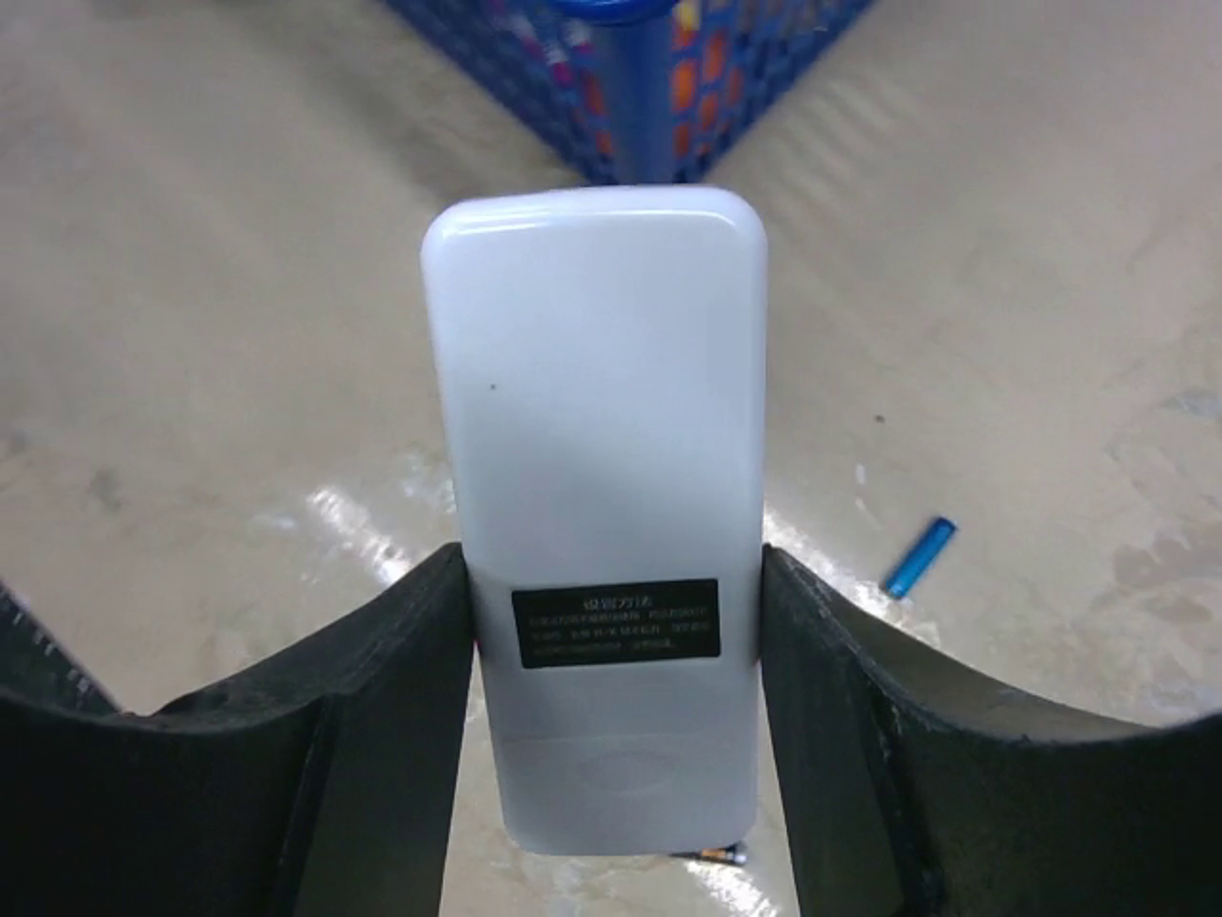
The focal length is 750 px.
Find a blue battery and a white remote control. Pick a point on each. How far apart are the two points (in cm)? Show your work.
Blue battery: at (940, 533), depth: about 34.0 cm
White remote control: at (600, 314), depth: about 11.4 cm
Offset in the image plane: about 15.6 cm
Depth offset = 34.0 - 11.4 = 22.6 cm
Straight-line distance = sqrt(offset in the image plane^2 + depth offset^2) = sqrt(15.6^2 + 22.6^2) = 27.5 cm
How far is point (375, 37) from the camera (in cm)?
39.8
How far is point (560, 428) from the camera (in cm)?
12.1
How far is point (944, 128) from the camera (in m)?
0.372
